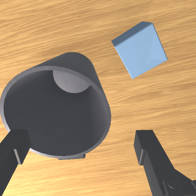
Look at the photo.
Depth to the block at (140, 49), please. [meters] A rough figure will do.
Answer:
0.17 meters
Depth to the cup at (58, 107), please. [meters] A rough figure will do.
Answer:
0.20 meters
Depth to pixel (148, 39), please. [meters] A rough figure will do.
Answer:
0.16 meters
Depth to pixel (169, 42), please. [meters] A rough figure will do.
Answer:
0.20 meters
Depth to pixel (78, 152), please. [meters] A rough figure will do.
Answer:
0.14 meters
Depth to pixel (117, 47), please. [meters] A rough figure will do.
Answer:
0.17 meters
